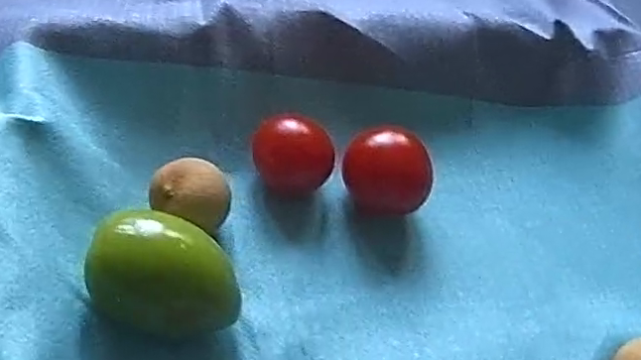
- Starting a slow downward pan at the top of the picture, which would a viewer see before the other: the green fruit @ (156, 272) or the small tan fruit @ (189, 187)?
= the small tan fruit
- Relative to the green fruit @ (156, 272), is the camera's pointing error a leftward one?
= no
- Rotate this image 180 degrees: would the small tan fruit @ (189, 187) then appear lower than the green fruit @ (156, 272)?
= yes
